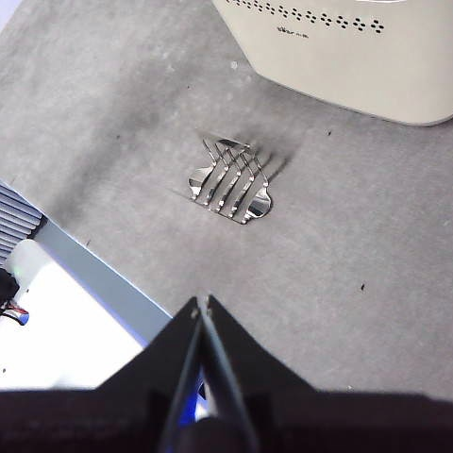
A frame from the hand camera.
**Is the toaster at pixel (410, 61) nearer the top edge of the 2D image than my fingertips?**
Yes.

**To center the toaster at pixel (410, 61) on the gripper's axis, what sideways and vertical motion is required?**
Go 15.1 centimetres to the right and 7.0 centimetres up.

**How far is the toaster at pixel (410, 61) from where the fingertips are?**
28.5 centimetres away.

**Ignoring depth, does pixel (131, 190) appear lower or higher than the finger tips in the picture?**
In the picture, pixel (131, 190) appears higher than the finger tips.

